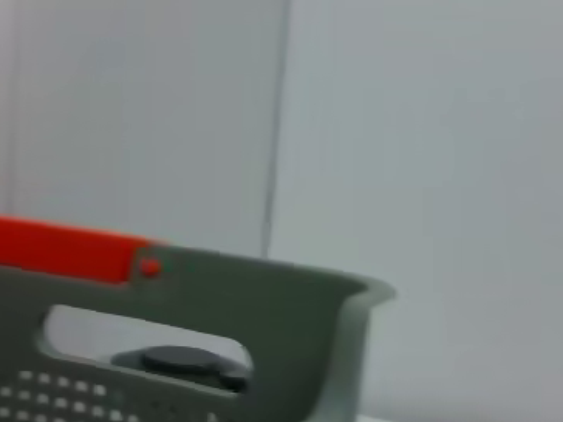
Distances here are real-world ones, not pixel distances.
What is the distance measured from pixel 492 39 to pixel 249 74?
21.9 cm

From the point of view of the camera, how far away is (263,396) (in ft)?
1.304

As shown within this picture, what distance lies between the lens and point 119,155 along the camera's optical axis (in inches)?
36.65

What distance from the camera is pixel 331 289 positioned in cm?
38.5

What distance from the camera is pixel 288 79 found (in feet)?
2.932

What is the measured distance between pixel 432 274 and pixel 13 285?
1.586 ft

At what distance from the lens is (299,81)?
890 millimetres

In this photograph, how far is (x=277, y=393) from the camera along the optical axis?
0.395 m

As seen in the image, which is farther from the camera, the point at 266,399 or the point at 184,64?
the point at 184,64

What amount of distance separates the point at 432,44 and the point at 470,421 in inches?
13.16

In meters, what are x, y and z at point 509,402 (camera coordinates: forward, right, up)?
(0.826, 0.197, -0.167)

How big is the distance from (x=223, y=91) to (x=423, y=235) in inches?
9.10

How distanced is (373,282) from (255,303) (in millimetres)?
57

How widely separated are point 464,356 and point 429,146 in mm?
189

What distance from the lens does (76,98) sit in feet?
2.976

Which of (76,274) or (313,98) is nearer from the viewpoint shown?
(76,274)

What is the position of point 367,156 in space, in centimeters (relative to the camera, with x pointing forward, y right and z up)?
(86.9, 7.8, 4.9)

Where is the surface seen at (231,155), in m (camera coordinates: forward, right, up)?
(0.903, -0.048, 0.053)

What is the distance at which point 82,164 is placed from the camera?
0.924 metres

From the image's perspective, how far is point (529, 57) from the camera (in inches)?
32.08

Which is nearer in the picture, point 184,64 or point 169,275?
point 169,275
